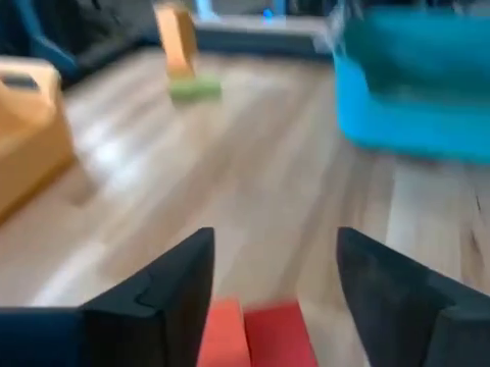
**Measured perpendicular to the gripper's pointing axis, is the orange block at (225, 351) more than 1 inch away? Format: JSON**
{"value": true}

**Relative to the orange block at (225, 351), where is the red block at (275, 326) along the camera's left/right, up/down and forward/back axes? (in inches) Use signs: + is left and up and forward. Format: JSON**
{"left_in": -0.9, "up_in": 0.1, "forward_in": 0.8}

